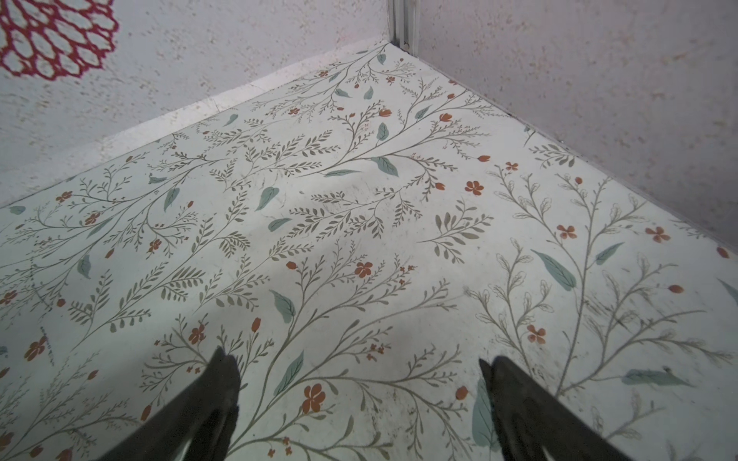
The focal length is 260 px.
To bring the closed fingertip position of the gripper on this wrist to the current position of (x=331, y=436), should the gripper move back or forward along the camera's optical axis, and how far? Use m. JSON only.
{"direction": "forward", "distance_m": 0.062}

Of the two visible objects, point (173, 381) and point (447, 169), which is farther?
point (447, 169)

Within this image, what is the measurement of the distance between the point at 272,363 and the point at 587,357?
0.680 ft

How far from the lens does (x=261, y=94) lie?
419 millimetres

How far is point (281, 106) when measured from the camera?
365 millimetres

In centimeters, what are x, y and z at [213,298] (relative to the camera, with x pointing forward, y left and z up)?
(21.7, 12.9, -5.8)

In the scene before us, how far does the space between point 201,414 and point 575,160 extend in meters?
0.318

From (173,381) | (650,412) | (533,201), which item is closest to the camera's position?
(650,412)

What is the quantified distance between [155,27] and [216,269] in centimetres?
32.1

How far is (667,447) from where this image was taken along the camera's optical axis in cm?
13.6

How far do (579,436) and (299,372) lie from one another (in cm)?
16.0

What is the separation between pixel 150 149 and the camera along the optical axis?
13.81 inches

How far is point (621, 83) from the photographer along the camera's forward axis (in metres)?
0.248

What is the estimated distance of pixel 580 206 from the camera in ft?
0.717

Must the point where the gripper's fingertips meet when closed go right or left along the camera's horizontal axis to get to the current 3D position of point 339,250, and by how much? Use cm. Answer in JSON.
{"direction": "left", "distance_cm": 2.3}

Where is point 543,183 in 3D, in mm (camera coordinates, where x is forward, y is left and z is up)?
(237, -162, 36)

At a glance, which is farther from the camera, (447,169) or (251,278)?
(447,169)

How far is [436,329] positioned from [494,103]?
342 millimetres

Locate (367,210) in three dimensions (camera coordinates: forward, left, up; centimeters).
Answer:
(24.6, 0.0, 1.2)

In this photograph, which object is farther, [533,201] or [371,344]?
[533,201]

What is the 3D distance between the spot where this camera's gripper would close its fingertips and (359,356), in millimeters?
91

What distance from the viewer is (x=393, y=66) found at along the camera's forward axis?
0.383 meters

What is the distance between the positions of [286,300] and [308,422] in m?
0.080

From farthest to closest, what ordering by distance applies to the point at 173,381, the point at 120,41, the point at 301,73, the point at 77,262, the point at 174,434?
1. the point at 301,73
2. the point at 120,41
3. the point at 77,262
4. the point at 173,381
5. the point at 174,434

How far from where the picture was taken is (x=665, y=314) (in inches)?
6.62

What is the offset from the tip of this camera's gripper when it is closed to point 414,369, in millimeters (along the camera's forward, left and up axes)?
(76, -32, -39)

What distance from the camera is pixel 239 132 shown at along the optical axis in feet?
1.128
